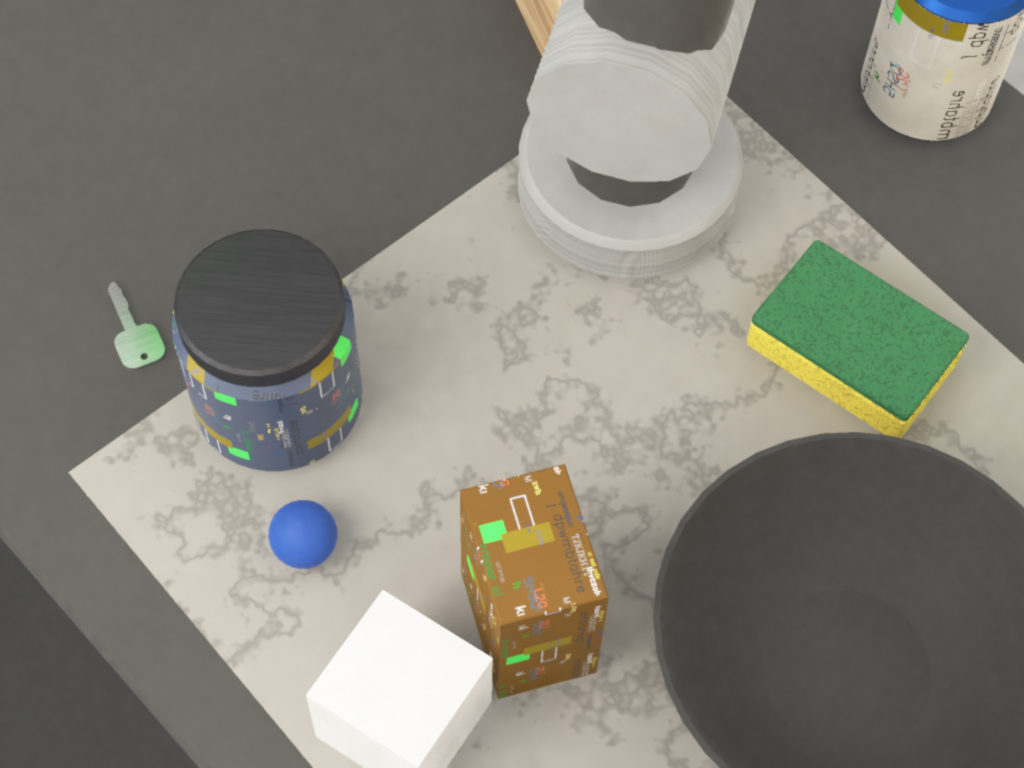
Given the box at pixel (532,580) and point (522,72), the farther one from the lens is point (522,72).
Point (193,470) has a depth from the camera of 37.7 in.
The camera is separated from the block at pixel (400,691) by 33.2 in.
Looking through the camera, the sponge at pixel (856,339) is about 38.0 in away.
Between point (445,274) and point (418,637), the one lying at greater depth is point (445,274).
